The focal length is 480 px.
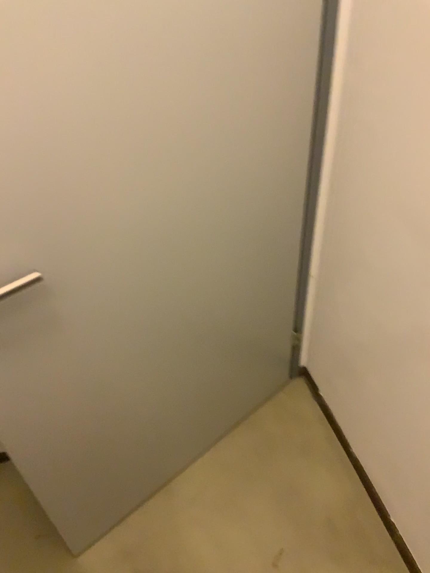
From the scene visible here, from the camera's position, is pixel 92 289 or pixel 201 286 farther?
pixel 201 286

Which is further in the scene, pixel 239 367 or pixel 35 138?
pixel 239 367

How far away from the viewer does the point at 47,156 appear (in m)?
0.75

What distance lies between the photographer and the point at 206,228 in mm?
1092

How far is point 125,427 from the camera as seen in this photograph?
4.12 feet

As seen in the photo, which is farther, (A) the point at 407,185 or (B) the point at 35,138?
(A) the point at 407,185

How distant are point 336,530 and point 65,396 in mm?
917

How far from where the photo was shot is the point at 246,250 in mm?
1240

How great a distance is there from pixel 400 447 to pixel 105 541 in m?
0.89

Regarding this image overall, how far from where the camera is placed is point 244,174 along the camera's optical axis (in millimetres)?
1091

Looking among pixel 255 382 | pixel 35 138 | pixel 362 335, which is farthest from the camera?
pixel 255 382

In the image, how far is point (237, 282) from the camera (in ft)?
4.22

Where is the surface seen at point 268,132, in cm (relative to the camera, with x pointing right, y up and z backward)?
(12, 34, -109)

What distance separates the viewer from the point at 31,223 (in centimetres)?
79

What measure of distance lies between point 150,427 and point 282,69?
0.97 m

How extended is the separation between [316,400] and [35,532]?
3.31ft

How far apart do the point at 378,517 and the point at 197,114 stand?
1.24m

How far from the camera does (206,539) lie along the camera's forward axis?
1.40 meters

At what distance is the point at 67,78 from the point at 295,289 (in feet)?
3.27

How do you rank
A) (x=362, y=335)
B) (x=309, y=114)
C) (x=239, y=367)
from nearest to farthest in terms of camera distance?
(x=309, y=114) < (x=362, y=335) < (x=239, y=367)

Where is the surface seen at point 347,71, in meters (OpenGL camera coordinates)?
(0.29, 0.46, -1.05)

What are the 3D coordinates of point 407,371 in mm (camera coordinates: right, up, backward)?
(447, -211, -1108)

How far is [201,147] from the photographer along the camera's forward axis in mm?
965
